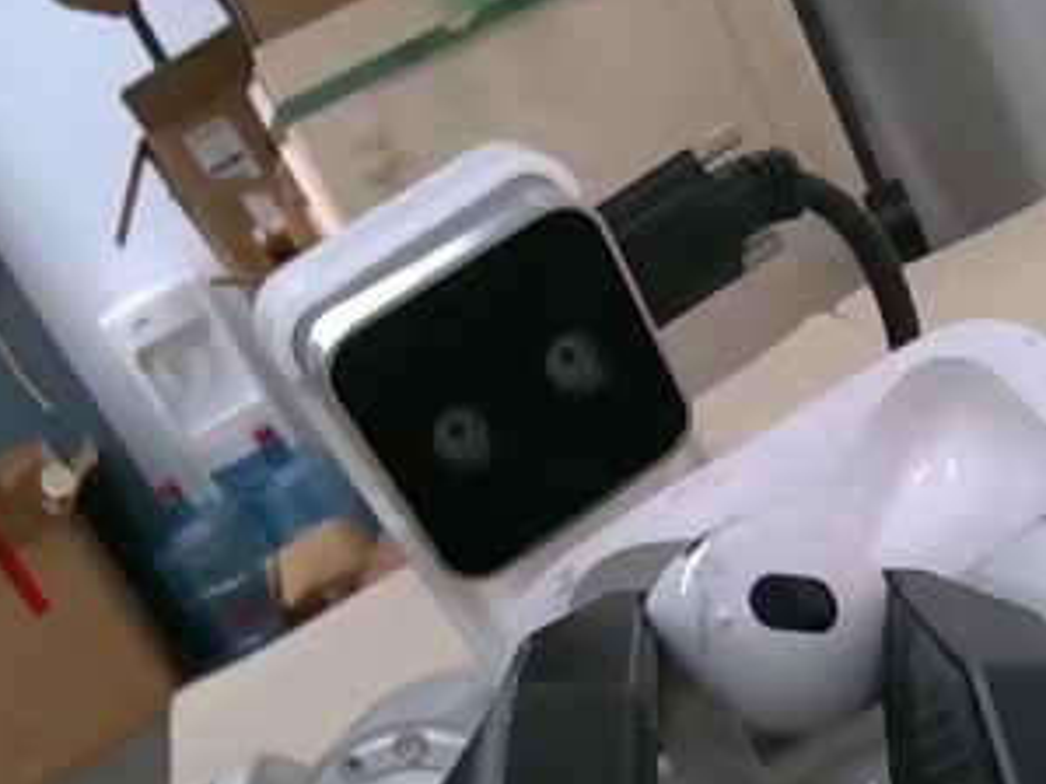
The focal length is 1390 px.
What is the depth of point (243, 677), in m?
0.719
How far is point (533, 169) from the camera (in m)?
0.191
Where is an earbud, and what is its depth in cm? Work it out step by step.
Position in the image: (764, 610)
Edge pixels: (700, 539), (866, 705)
Size in pixels = sqrt((866 - 700)**2 + (705 - 539)**2) = 235 px
Physical size ~ 1.6 cm
Depth = focal length * physical size / size in pixels = 1390 * 1.6 / 235 = 9.5 cm
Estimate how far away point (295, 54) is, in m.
1.057
